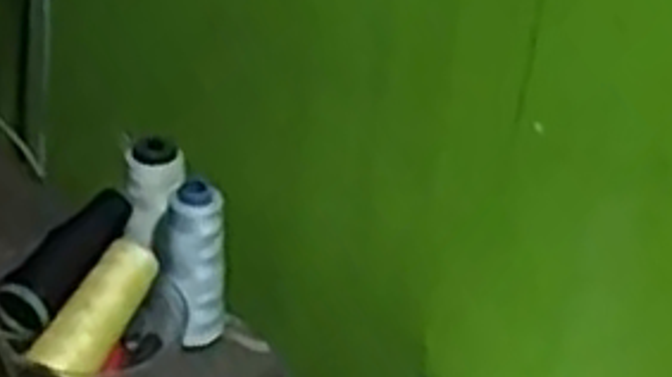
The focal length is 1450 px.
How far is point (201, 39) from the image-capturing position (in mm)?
1017

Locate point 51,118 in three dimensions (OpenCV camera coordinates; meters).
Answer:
(-0.224, -0.056, 1.129)

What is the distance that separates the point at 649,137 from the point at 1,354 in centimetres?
39.4

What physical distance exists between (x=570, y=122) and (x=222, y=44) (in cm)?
30.2

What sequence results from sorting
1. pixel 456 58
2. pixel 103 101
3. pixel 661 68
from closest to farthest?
pixel 661 68, pixel 456 58, pixel 103 101

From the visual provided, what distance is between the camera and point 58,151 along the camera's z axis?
112.7 cm

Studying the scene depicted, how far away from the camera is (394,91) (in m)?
0.890

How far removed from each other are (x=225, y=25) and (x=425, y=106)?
18.8 centimetres

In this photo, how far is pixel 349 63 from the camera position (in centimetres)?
91.9

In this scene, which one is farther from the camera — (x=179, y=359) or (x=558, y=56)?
(x=179, y=359)

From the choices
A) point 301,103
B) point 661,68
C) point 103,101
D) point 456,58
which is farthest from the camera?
point 103,101

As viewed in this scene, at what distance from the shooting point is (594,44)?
2.491ft

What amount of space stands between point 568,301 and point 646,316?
51 mm

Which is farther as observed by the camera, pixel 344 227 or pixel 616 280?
pixel 344 227

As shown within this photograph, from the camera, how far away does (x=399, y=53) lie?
0.879m

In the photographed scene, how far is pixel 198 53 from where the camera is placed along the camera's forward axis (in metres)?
1.021

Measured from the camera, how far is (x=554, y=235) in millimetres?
822

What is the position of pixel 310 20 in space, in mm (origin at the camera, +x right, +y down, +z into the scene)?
(-16, -106, 926)

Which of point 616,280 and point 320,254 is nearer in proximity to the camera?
point 616,280

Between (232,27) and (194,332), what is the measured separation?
21.0 cm

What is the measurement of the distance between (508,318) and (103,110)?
0.385m

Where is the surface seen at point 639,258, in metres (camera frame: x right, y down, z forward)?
(0.161, 0.038, 0.786)

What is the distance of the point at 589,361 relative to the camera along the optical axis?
2.723 ft
